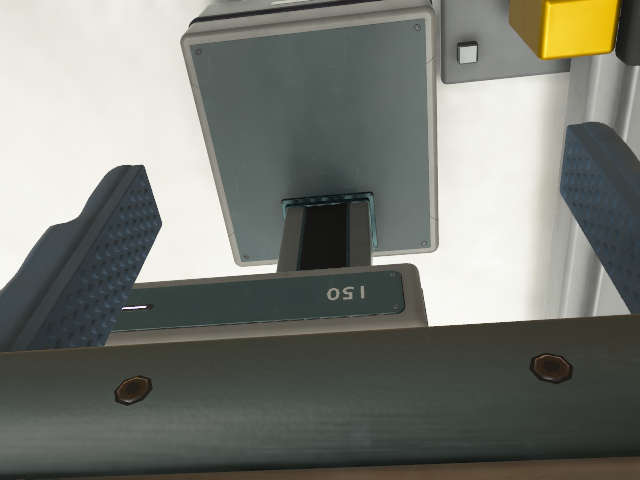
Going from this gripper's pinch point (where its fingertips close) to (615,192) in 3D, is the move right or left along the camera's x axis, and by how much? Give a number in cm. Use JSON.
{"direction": "right", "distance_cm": 5.3}

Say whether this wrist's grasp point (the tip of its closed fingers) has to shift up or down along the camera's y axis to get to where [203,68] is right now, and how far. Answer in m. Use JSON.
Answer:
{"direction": "up", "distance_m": 0.279}

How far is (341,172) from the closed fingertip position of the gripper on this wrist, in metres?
0.978

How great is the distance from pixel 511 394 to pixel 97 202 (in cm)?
11.3

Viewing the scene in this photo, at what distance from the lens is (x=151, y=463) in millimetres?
65

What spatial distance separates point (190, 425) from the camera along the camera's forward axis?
0.225 feet

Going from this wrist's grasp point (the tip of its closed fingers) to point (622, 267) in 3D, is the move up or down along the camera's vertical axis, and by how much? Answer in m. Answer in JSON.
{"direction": "down", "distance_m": 0.023}

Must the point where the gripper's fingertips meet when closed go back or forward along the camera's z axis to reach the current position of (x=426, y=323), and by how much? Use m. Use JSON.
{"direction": "forward", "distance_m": 0.303}

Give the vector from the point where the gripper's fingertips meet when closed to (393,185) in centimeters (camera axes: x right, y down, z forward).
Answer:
(13.2, -8.7, 98.2)

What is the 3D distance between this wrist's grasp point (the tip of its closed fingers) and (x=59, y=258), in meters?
0.076

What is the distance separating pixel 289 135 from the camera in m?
1.096

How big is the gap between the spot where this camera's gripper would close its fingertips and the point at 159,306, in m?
0.388

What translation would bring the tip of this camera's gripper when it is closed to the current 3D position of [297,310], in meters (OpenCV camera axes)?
(-0.027, 0.075, 0.325)

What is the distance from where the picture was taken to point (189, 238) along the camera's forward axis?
1.539 metres

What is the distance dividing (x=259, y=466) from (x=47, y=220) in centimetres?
161.7

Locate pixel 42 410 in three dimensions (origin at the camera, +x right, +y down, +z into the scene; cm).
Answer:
(-3.4, 2.1, 7.3)

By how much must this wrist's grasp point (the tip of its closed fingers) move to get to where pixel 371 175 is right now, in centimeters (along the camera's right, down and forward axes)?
(8.9, -10.5, 97.2)

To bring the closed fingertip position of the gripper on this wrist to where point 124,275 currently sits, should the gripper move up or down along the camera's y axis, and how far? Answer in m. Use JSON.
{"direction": "down", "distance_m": 0.026}

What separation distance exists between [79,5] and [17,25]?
147mm

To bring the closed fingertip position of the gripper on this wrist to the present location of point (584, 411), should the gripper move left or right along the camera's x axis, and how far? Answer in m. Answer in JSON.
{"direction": "right", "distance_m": 0.020}
